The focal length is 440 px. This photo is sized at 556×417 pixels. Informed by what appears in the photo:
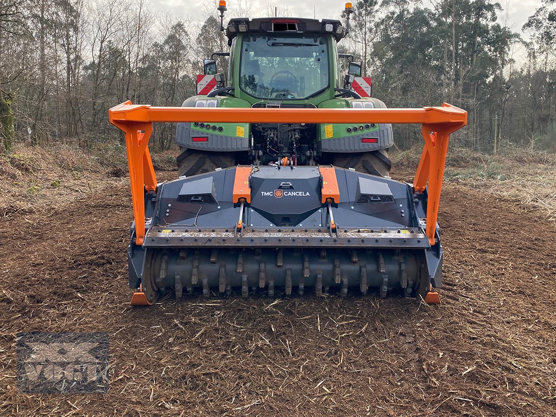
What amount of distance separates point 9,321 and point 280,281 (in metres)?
2.00

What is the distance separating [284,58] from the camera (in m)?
5.10

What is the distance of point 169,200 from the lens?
3529 mm

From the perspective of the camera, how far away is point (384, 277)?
10.7ft

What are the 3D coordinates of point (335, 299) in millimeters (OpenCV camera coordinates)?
(449, 711, 3424)

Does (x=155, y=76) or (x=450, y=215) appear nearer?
(x=450, y=215)

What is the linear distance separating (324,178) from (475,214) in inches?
180

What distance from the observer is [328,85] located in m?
5.13

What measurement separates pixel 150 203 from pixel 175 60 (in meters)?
18.8

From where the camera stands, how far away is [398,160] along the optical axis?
16.2 meters

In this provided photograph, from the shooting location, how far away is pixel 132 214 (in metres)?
6.81

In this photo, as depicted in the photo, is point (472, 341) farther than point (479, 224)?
No

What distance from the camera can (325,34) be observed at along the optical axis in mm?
5121

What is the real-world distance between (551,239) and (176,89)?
1919 centimetres

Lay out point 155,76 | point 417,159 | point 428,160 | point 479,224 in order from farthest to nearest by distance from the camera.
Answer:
point 155,76, point 417,159, point 479,224, point 428,160

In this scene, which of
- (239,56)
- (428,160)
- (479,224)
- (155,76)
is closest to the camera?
(428,160)

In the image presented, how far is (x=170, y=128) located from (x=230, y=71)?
16689 millimetres

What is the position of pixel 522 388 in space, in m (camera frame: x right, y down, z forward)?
(1.34, 0.99, 2.40)

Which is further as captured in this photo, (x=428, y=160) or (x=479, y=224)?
(x=479, y=224)

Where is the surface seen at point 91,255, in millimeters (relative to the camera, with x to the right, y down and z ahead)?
(-2018, 503, 4711)

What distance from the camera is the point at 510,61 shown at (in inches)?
1051

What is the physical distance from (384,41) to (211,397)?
2795 cm

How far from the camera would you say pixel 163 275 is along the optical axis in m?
3.22
